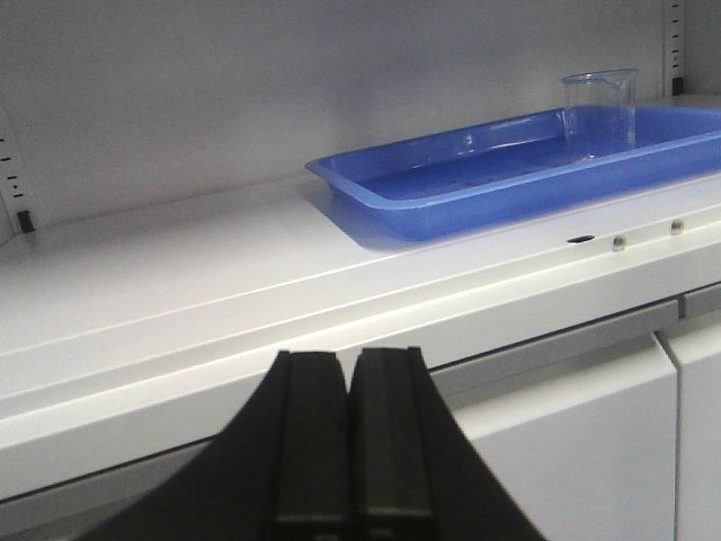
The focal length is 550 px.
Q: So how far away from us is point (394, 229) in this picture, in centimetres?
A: approx. 36.7cm
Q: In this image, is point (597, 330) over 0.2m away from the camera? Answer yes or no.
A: yes
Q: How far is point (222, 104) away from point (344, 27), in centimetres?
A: approx. 17.0cm
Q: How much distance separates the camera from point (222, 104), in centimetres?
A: approx. 64.7cm
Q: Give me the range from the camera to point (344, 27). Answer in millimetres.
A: approx. 663mm
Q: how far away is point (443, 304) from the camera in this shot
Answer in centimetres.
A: approx. 29.1cm
